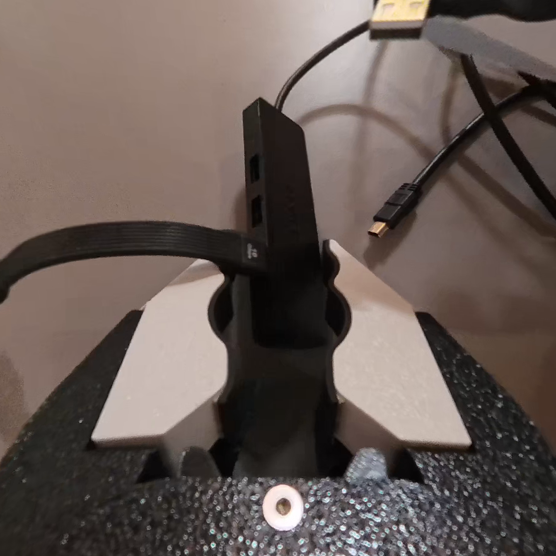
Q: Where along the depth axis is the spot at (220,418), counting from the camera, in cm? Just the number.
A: 7.2
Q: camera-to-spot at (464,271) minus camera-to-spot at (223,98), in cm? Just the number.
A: -3.2
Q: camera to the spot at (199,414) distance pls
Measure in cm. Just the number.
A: 6.7
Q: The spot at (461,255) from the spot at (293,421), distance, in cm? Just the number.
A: 10.5
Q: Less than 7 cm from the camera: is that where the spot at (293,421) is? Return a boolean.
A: false
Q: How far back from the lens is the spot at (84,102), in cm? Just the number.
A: 18.4
